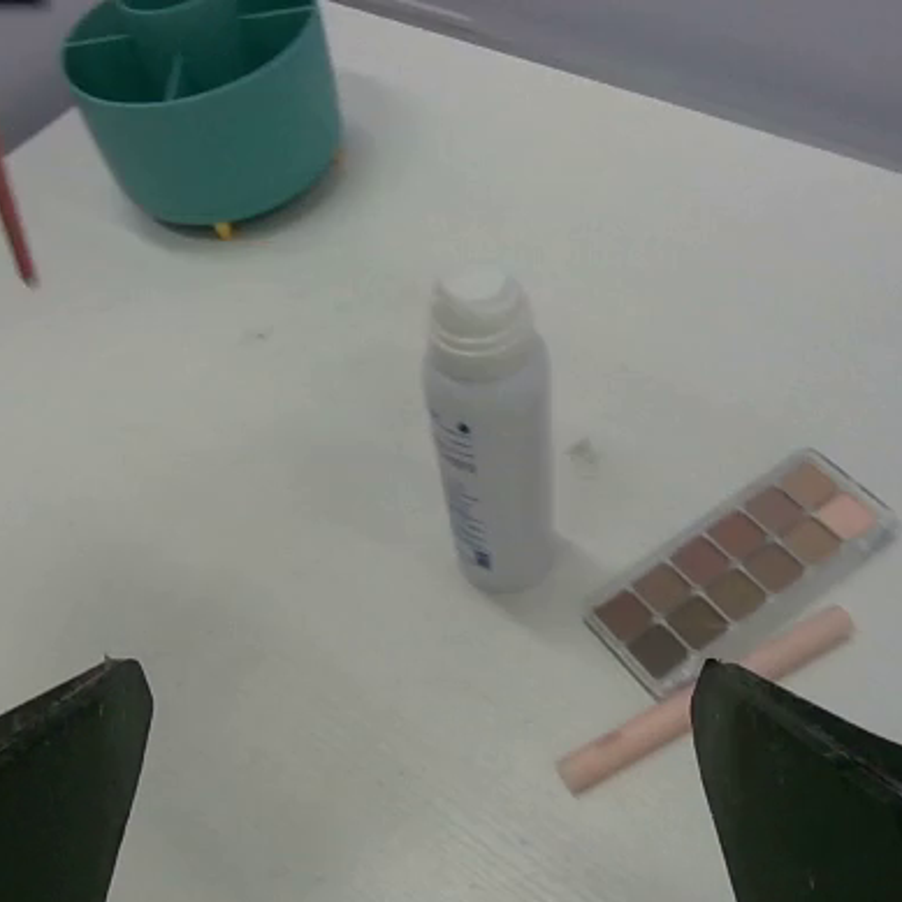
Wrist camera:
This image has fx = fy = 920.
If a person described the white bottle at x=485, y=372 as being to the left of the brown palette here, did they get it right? Yes.
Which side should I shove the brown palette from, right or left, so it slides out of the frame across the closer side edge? Left.
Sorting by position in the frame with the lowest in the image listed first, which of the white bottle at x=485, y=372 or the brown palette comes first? The brown palette.
